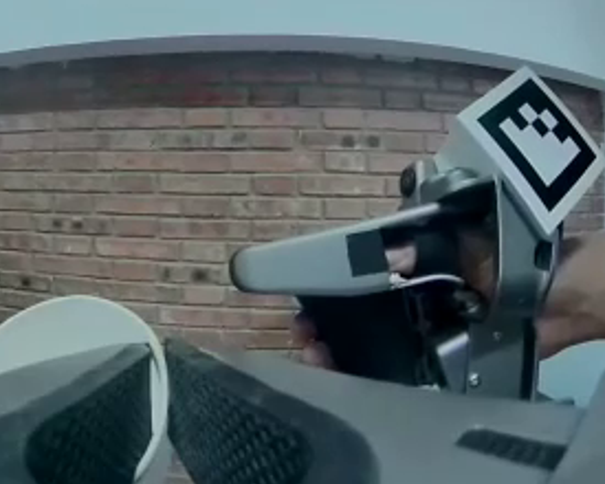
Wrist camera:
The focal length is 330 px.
Query: Is point column 300, row 375 further back in the scene than point column 229, row 12? Answer yes or no.
Result: no
Query: For this image, determine the depth of point column 62, row 375. Reply in plain English.
Result: It's about 0.071 m away.
Query: Give me the range from the camera to point column 324, row 245. Reply in plain English.
Result: It's about 0.161 m away.
